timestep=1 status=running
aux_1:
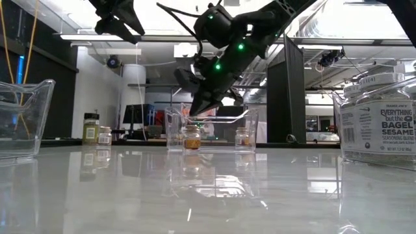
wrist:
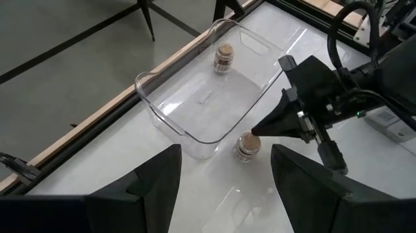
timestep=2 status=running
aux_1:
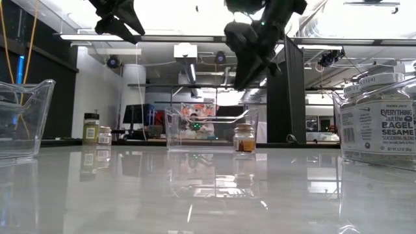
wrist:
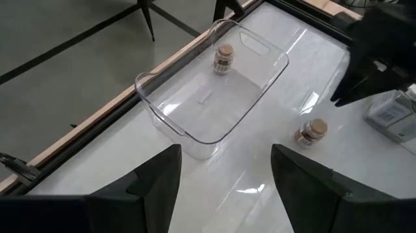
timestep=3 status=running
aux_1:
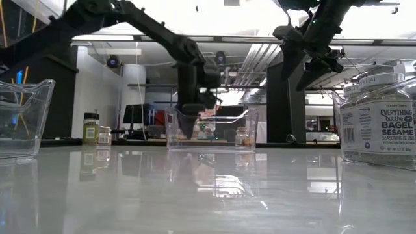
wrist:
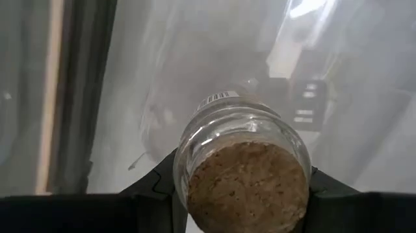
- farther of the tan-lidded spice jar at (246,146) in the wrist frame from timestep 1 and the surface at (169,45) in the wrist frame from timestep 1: The surface at (169,45) in the wrist frame from timestep 1
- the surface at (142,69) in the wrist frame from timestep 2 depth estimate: 161 centimeters
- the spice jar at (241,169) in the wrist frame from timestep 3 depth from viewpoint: 6 centimeters
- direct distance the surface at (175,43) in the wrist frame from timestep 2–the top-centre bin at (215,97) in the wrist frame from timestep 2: 148 centimeters
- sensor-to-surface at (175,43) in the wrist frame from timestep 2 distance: 178 centimeters
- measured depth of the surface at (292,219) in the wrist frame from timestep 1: 8 centimeters
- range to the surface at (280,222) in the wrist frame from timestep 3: 6 centimeters
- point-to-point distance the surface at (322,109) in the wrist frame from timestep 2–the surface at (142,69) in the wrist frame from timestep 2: 141 centimeters
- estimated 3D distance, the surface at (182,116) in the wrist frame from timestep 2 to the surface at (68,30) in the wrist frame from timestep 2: 189 centimeters
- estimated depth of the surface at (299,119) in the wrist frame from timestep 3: 13 centimeters
